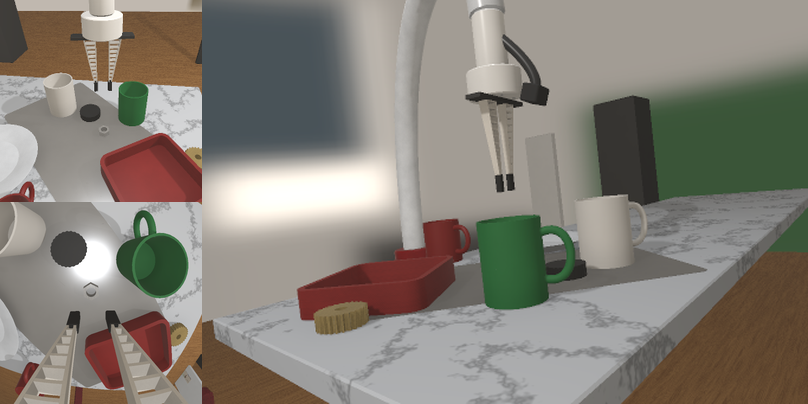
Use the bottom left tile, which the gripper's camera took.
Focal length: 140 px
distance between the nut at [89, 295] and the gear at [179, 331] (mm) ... 216
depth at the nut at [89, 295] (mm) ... 239
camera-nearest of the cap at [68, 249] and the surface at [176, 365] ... cap at [68, 249]
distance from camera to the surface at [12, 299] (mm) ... 239
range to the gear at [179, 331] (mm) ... 272
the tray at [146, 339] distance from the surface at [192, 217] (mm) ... 289
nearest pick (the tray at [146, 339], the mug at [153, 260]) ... mug
